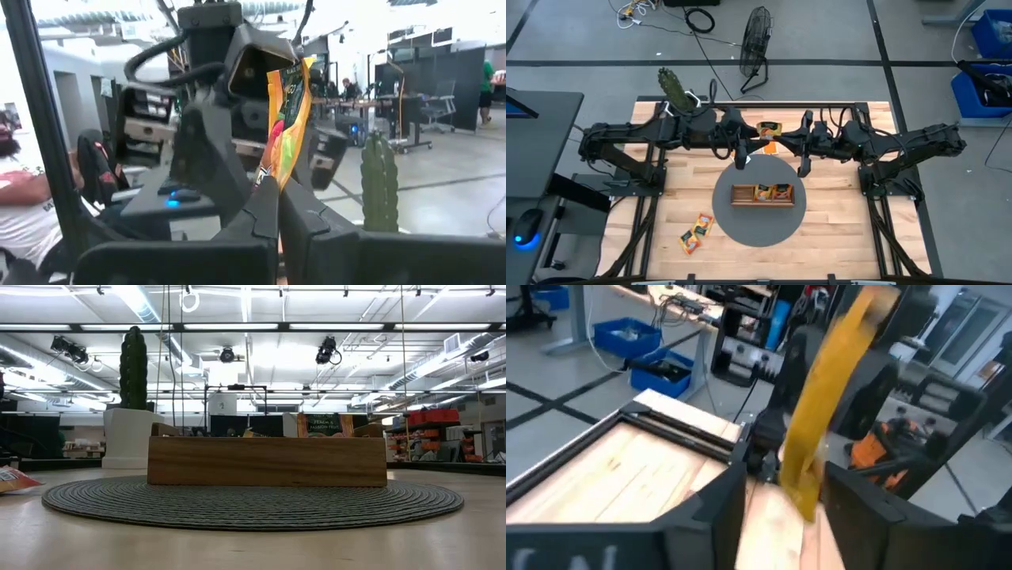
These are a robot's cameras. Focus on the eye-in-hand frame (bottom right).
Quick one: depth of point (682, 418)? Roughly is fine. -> 30 inches
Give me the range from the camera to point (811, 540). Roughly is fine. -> 23 inches
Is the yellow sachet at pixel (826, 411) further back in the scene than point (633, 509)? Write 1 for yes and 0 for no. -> 0
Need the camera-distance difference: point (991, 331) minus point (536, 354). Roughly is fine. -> 79 inches
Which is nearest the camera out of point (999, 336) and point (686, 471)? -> point (686, 471)
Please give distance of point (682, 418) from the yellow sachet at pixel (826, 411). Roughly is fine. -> 28 inches
